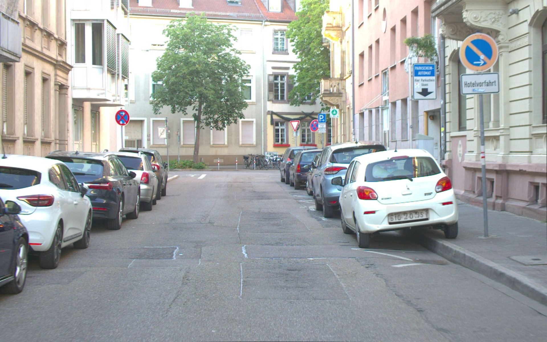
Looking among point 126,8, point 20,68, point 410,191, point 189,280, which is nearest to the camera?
point 189,280

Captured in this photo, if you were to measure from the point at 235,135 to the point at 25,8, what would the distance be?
5537 cm

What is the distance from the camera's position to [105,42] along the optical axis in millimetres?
38748

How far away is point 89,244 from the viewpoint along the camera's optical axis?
15.4m

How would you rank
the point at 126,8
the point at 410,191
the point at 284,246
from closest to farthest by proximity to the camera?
the point at 410,191
the point at 284,246
the point at 126,8

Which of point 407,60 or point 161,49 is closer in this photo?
point 407,60

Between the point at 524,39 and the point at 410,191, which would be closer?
the point at 410,191

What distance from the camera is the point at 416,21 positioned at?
32419 millimetres

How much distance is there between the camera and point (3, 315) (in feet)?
30.7

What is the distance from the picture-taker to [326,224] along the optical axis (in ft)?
67.3

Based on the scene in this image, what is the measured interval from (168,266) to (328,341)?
18.1 feet

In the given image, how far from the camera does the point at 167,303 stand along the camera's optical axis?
32.5 feet

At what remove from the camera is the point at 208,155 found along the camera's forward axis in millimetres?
78507

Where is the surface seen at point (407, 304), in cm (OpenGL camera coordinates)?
(141, -141, -1011)

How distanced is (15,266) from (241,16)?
232ft

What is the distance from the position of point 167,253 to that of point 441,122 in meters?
16.5

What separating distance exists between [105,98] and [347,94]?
63.7 ft

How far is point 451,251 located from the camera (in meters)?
14.8

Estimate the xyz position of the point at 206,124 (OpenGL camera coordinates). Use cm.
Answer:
(-480, 317, -7235)

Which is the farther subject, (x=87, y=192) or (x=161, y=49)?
(x=161, y=49)

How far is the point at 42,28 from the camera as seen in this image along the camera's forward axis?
1150 inches

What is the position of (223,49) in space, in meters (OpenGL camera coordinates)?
(-3.52, 8.51, -70.85)

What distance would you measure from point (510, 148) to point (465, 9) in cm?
330
